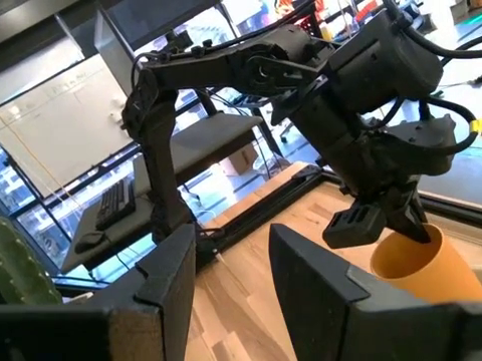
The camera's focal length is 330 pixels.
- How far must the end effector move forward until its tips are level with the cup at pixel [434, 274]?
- roughly 6 in
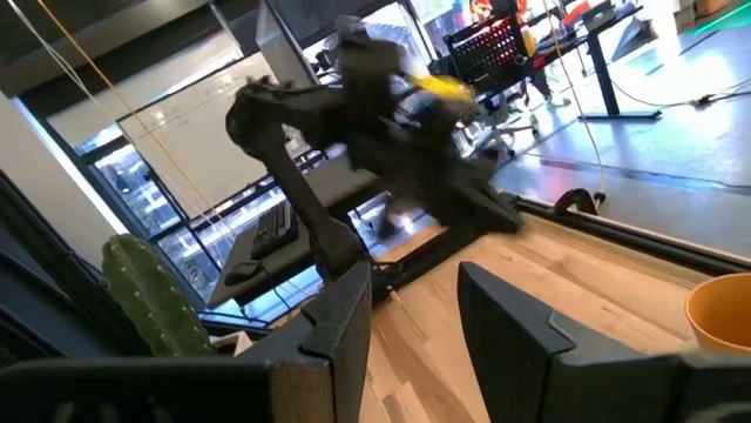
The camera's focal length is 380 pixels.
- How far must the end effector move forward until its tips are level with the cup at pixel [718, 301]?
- roughly 7 in
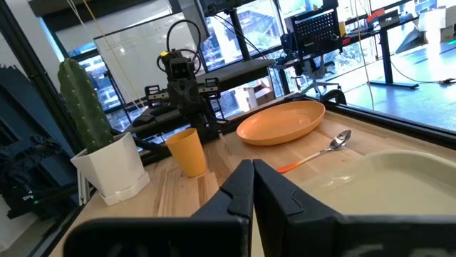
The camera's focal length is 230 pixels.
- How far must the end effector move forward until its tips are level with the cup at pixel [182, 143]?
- roughly 15 in
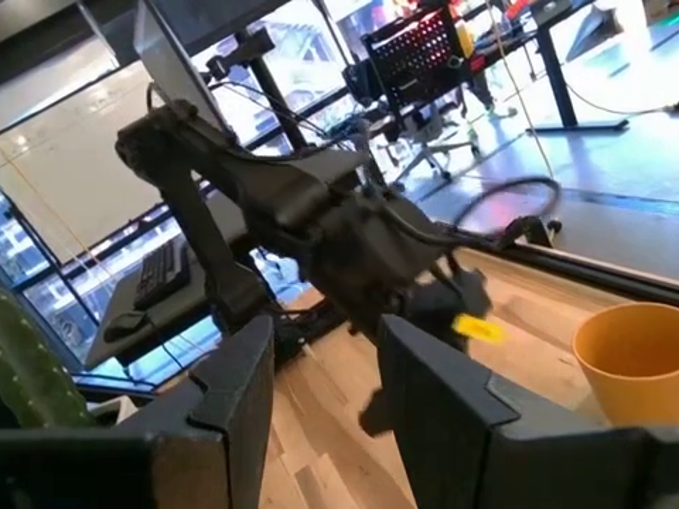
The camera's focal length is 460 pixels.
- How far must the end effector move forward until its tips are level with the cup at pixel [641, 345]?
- roughly 8 in
